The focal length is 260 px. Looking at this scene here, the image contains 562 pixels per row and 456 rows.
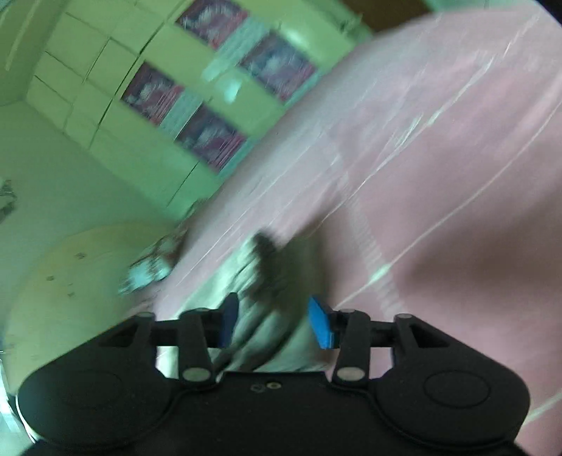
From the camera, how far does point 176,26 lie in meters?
1.314

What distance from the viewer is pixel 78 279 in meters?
1.186

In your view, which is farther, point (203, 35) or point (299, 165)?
point (203, 35)

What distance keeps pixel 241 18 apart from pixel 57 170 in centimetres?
179.1

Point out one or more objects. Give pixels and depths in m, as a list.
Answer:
- pink bedsheet (439, 168): 0.179 m

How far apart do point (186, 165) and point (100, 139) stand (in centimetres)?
86.1

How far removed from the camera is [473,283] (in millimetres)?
108

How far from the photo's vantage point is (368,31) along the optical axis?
1566mm

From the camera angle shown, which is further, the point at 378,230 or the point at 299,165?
the point at 299,165

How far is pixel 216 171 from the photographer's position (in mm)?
2007

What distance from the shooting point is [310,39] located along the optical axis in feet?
4.660

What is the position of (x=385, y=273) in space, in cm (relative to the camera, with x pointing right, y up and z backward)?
(7.8, -2.4, -17.2)

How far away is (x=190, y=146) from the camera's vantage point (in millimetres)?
1878

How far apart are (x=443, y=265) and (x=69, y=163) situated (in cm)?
240.8

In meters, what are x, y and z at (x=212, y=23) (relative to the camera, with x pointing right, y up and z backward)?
(-0.448, 1.536, -1.335)

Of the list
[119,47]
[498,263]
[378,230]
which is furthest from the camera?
[119,47]

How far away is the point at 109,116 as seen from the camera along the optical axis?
5.457ft

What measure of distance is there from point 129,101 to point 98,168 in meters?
0.640
